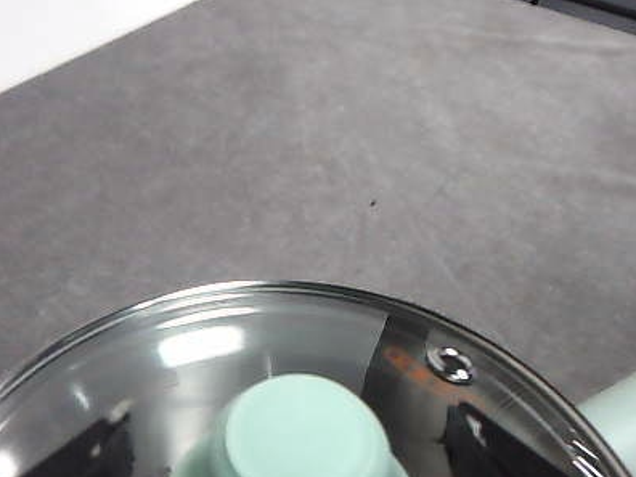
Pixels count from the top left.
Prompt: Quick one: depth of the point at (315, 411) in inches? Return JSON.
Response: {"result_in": 5.0}

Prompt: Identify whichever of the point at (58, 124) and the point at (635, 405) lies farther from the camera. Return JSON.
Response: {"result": "point at (58, 124)"}

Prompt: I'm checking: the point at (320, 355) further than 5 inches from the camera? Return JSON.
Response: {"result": true}

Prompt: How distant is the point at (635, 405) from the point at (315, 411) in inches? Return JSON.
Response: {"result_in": 5.2}

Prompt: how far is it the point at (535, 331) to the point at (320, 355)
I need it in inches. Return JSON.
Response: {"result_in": 8.8}

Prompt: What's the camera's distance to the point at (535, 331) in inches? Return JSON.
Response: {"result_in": 15.6}

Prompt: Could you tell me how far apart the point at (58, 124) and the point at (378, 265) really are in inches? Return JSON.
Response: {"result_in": 9.9}

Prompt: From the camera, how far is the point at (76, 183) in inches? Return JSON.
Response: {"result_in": 18.1}

